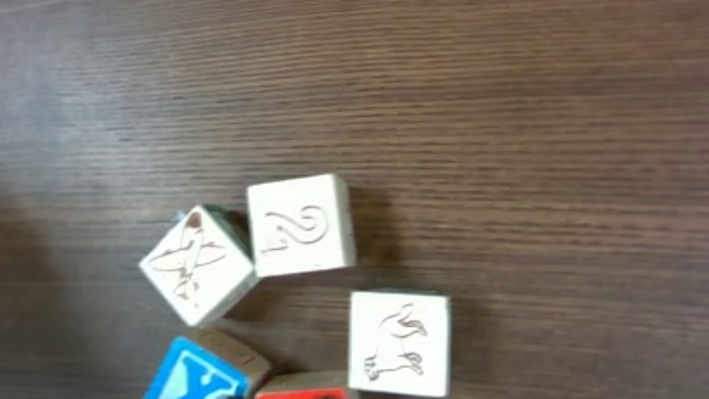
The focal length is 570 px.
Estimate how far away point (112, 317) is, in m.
0.227
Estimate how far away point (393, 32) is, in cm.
20.9
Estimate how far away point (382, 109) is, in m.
0.207
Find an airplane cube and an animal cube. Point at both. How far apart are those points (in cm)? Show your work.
Airplane cube: at (198, 266), depth ~ 18.8 cm
Animal cube: at (303, 235), depth ~ 18.0 cm
Offset across the image ~ 3.6 cm
Depth offset = 18.8 - 18.0 = 0.8 cm
Straight-line distance = sqrt(offset across the image**2 + depth offset**2) = sqrt(3.6**2 + 0.8**2) = 3.7 cm
